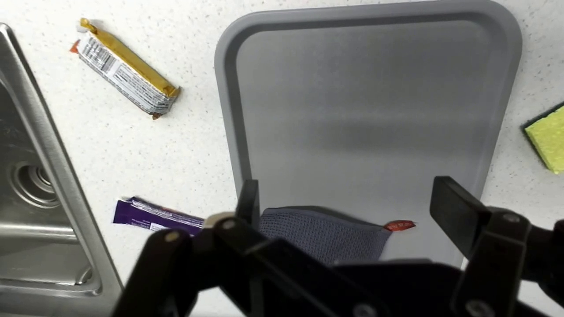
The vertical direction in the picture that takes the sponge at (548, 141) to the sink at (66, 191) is down.
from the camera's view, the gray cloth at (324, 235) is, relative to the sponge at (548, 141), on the left.
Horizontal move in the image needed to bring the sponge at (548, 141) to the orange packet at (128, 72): left.
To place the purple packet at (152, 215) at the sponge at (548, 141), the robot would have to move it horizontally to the right in the image.
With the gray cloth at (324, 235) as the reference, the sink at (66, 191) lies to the left in the picture.
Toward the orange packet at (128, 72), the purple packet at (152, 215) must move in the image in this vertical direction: up.
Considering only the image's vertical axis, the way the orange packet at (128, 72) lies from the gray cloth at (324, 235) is up.
